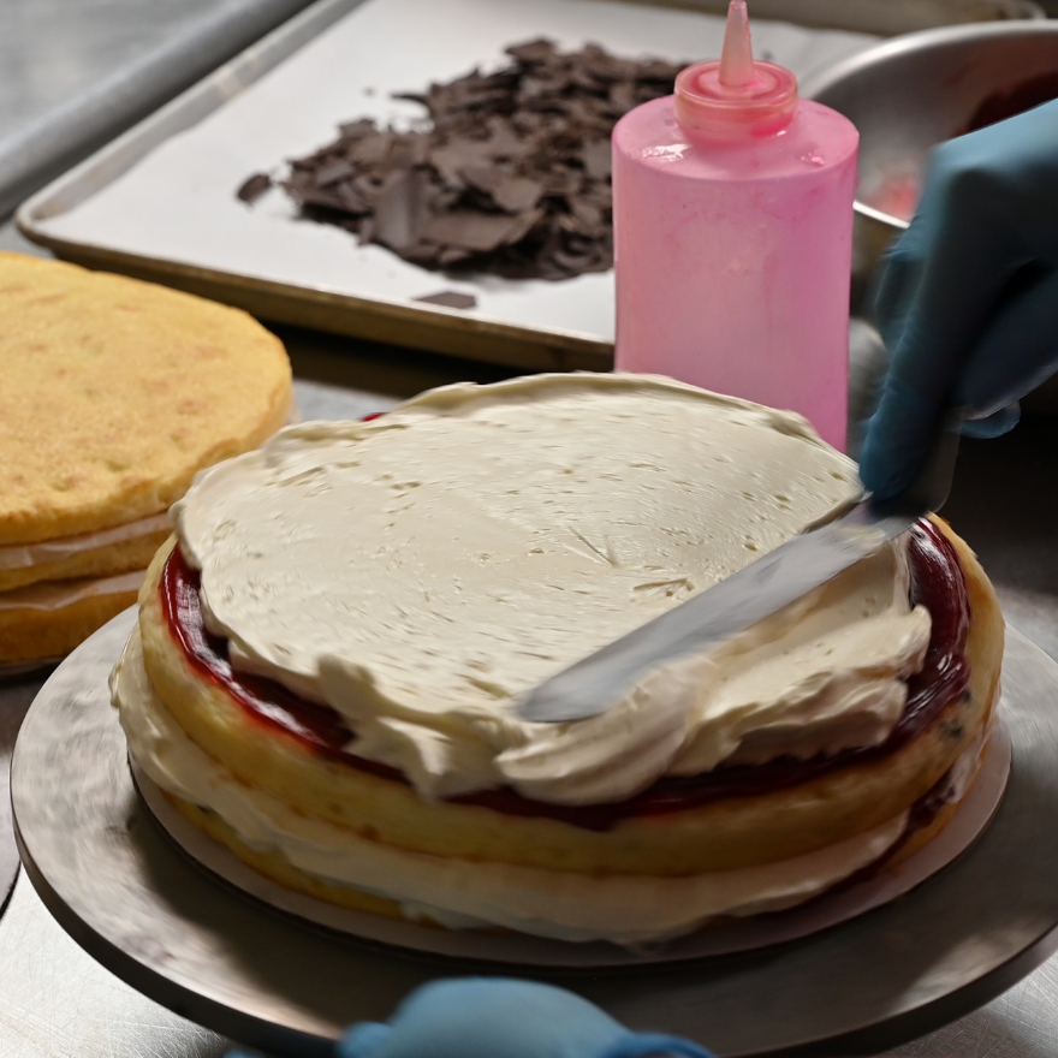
What is the length of the layer cake at (x=509, y=586) at its widest or tallest, whichever is longer in cm? Answer in JSON. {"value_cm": 25.0}
How far is the offset spatula at (x=746, y=595) located from the layer cake at (x=509, y=586) in cm? Answer in JSON. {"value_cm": 7.2}
